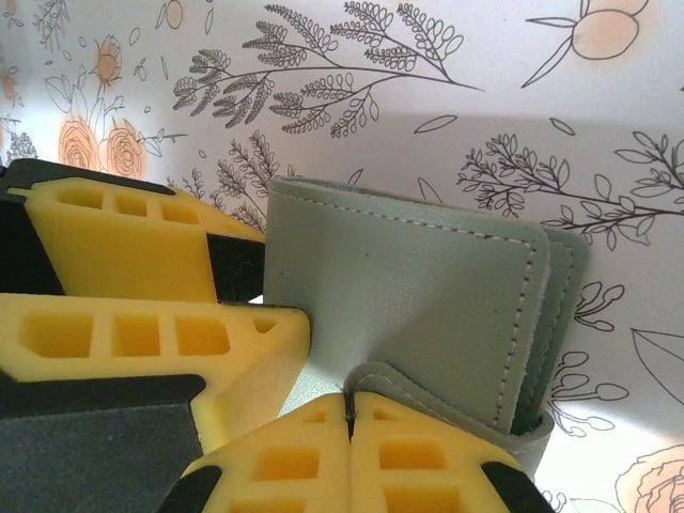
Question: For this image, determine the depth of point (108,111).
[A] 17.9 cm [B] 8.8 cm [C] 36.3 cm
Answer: A

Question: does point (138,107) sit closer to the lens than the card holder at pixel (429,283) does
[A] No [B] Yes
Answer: A

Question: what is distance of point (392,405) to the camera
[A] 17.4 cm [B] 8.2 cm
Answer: B

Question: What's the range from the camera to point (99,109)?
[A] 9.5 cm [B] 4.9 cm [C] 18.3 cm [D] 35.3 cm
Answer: C

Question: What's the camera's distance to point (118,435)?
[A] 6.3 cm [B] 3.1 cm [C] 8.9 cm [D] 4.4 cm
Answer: A

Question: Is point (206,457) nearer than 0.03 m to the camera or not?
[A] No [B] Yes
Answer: A

